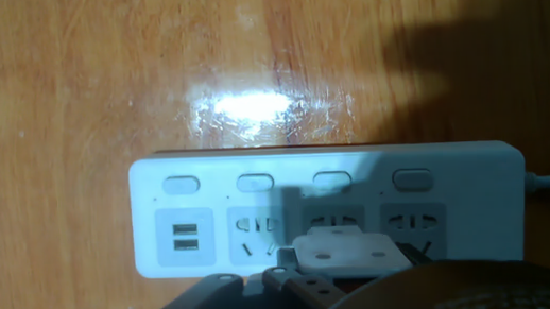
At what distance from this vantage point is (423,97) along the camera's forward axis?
283 millimetres

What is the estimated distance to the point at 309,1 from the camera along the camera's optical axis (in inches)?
11.06

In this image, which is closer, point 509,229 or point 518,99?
point 509,229

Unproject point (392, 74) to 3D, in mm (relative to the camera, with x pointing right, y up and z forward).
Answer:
(69, 47, 282)

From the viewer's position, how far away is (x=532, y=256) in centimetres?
29.0

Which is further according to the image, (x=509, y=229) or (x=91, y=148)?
(x=91, y=148)

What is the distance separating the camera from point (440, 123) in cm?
28.4

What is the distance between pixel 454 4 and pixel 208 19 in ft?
0.467

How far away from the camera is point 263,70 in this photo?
28.8 cm

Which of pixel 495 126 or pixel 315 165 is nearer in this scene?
pixel 315 165

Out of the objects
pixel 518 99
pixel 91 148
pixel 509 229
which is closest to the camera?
pixel 509 229

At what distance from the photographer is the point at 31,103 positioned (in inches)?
11.90

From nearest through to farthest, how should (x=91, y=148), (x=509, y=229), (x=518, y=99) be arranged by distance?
1. (x=509, y=229)
2. (x=518, y=99)
3. (x=91, y=148)

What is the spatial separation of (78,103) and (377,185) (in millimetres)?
190

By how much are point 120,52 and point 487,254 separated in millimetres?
241

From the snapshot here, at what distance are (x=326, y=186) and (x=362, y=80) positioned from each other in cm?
7.0

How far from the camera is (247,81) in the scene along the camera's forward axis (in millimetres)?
290

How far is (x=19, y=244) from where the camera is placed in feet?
1.034

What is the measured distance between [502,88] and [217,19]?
171mm

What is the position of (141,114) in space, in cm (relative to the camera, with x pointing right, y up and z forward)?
(-8.3, 2.5, 29.8)

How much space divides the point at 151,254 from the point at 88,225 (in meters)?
0.061

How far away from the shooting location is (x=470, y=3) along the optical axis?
10.80 inches

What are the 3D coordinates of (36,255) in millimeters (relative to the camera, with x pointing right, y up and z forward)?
(-157, -66, 315)
